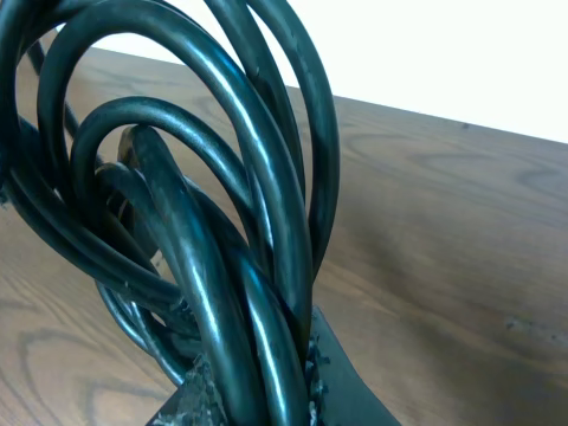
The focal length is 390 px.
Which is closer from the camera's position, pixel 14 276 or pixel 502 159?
pixel 14 276

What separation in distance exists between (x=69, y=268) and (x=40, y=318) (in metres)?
0.073

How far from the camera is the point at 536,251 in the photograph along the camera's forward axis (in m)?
0.462

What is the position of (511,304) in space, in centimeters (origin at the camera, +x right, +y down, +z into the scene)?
(24.5, 9.9, 42.4)

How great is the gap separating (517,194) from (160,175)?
551mm

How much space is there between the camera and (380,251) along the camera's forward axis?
0.479 meters

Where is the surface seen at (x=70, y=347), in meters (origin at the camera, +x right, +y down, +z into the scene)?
(-0.248, 0.156, 0.430)

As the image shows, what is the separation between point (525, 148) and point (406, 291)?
0.989 feet

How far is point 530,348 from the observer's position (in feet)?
1.293

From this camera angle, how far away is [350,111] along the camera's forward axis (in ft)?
2.144

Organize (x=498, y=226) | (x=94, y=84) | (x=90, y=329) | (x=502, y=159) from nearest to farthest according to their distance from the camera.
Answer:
(x=90, y=329) → (x=498, y=226) → (x=502, y=159) → (x=94, y=84)

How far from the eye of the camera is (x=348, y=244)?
48.8 cm

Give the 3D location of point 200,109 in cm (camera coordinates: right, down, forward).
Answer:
(-15.4, -19.1, 69.8)

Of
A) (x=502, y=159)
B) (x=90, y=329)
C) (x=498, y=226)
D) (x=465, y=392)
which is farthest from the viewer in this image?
(x=502, y=159)

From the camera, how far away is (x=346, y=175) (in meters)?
0.562

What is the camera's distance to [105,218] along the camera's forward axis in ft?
0.359

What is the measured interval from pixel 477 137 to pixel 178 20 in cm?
60.6

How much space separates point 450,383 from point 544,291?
155mm

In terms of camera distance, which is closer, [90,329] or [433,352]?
[433,352]

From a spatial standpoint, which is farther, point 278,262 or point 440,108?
point 440,108

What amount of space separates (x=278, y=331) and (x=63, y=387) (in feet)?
1.479

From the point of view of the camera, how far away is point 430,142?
59.1 cm

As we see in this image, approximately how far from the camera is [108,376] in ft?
1.334
